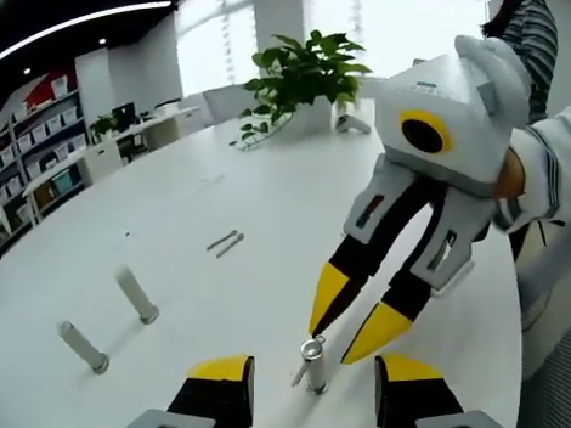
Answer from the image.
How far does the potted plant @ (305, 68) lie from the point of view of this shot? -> It's 680 mm away.
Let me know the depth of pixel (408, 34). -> About 1667 mm.
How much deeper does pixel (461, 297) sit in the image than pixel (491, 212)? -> 103 mm.
